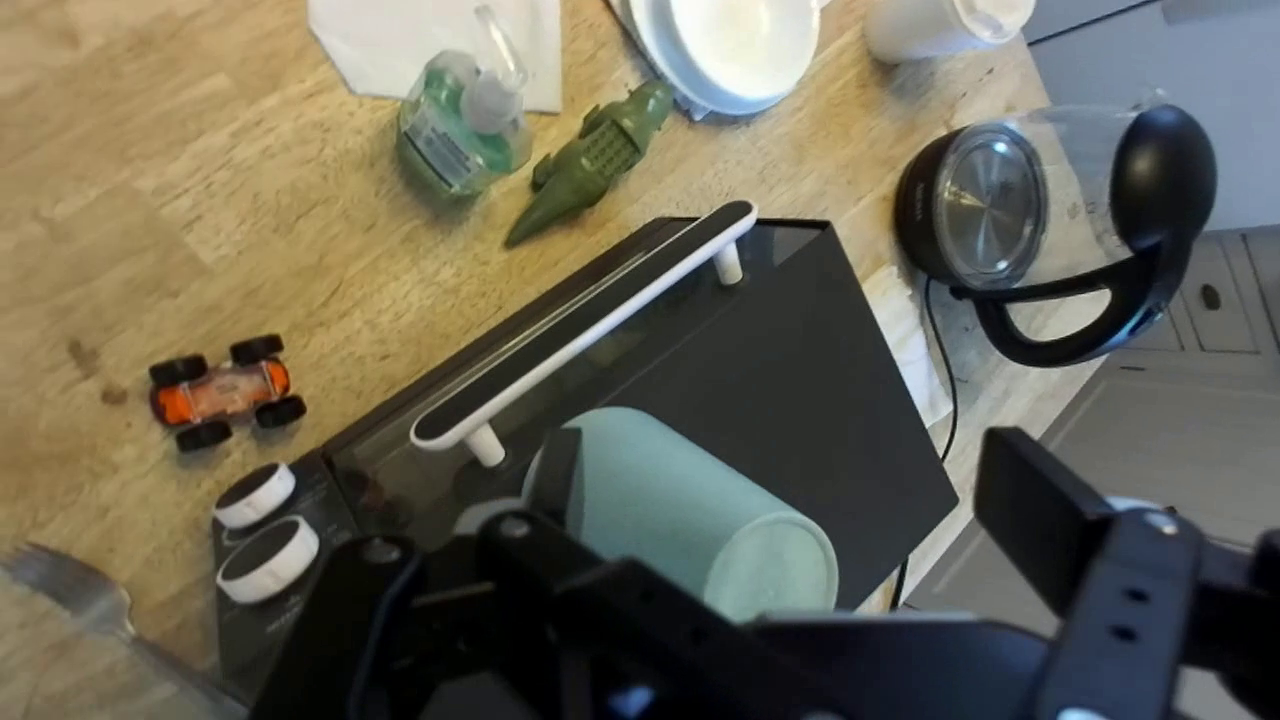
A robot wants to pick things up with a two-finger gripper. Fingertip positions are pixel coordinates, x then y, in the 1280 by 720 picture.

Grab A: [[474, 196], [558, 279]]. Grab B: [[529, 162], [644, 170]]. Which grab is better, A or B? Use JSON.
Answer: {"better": "B", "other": "slips"}

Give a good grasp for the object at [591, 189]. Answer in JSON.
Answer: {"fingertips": [[559, 128], [616, 195]]}

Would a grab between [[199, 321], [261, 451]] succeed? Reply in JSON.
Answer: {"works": false, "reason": "blocked"}

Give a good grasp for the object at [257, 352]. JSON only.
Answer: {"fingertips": [[145, 409], [307, 372]]}

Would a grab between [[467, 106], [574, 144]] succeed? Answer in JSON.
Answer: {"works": false, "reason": "slips"}

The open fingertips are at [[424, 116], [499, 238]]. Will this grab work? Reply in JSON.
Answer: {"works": false, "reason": "misses"}

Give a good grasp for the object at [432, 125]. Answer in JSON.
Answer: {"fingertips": [[468, 29], [547, 157]]}

